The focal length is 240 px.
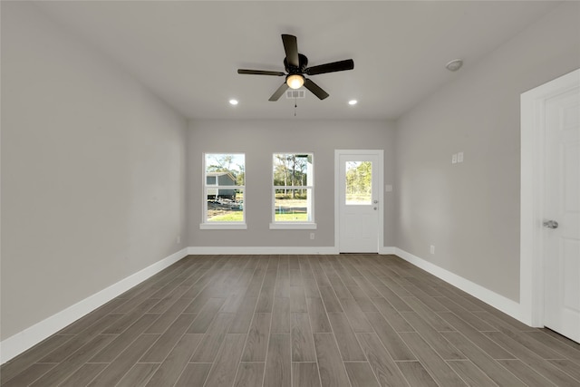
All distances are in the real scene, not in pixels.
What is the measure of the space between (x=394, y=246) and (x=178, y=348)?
14.6ft

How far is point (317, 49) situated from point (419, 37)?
1.05 m

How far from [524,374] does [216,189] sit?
4931 millimetres

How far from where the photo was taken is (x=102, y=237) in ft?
8.91

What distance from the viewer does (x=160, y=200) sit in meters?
3.99

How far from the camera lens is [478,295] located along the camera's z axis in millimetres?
2812

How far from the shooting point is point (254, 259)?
4590 mm

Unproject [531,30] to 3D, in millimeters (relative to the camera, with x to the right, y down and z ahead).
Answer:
(2298, -1552, 2252)

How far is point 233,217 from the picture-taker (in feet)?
16.8

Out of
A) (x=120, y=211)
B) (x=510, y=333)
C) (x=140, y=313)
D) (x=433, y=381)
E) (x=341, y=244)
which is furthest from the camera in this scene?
(x=341, y=244)

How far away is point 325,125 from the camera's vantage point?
5.08 metres

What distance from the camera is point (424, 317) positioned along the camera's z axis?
2.38m

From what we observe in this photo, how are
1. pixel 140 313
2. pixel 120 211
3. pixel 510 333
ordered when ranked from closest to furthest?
pixel 510 333 → pixel 140 313 → pixel 120 211

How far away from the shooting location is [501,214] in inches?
102

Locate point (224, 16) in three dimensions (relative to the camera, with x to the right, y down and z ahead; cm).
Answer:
(-61, -163, 219)

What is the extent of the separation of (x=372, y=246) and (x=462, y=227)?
2.16 meters

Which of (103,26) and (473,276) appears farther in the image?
(473,276)

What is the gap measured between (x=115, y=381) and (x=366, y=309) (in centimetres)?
222

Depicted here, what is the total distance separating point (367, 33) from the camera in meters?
2.40

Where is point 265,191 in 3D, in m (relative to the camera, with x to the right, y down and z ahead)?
(-0.53, -0.04, 5.07)

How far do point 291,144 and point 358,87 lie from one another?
1.90 meters

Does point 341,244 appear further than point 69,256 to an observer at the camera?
Yes

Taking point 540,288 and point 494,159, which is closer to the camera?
point 540,288
